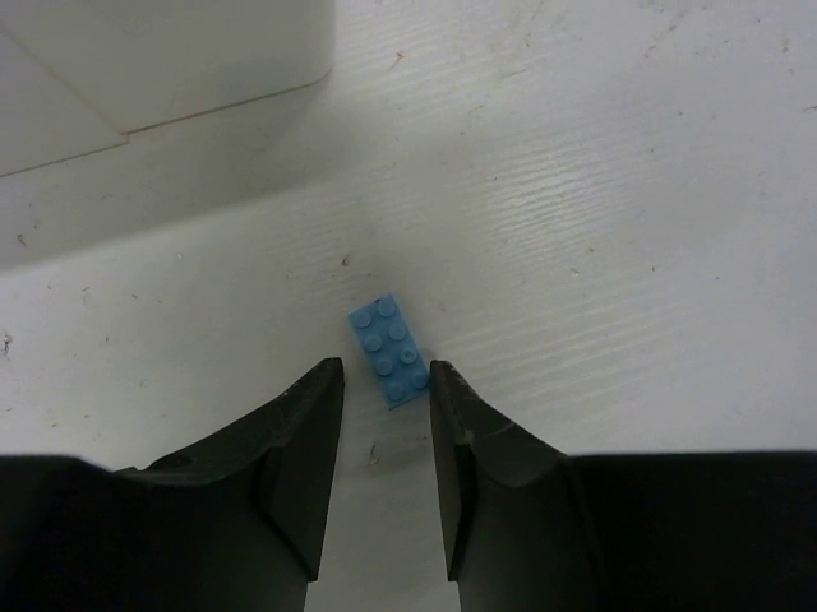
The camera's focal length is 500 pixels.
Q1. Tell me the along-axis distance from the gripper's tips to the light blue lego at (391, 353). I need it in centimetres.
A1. 0.6 centimetres

